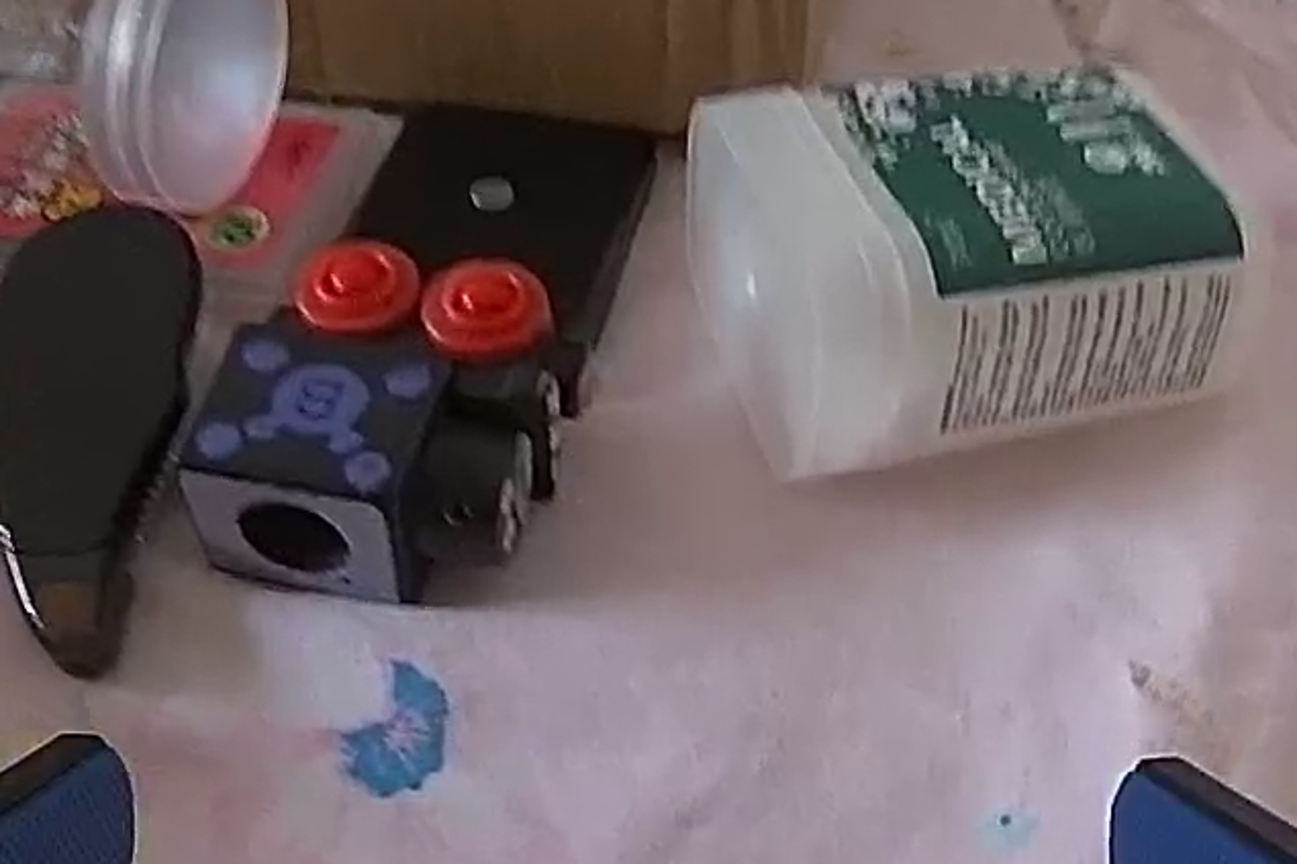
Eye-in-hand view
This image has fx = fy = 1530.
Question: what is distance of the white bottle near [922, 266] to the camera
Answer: 0.216 m

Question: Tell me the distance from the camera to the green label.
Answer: 0.232 m

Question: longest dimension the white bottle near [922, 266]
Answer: 0.092 m

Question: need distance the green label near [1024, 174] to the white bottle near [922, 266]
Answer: 0.029 m

